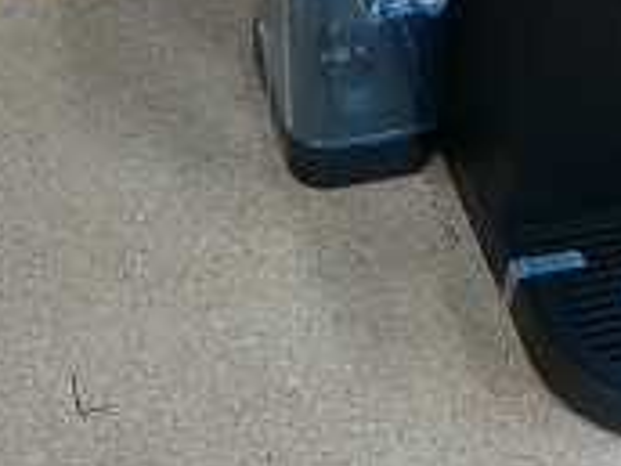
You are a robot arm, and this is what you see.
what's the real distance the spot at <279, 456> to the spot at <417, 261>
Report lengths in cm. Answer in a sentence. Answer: The distance is about 12.1 centimeters.
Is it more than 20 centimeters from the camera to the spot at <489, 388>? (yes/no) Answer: yes
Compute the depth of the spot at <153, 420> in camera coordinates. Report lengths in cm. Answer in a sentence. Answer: The depth is 47.2 centimeters.
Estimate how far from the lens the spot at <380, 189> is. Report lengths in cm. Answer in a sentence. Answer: It's roughly 55.4 centimeters from the lens.
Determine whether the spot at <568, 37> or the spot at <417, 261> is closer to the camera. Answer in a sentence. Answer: The spot at <568, 37> is closest.
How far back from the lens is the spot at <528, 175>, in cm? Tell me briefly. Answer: Estimated at 47.6 centimeters.
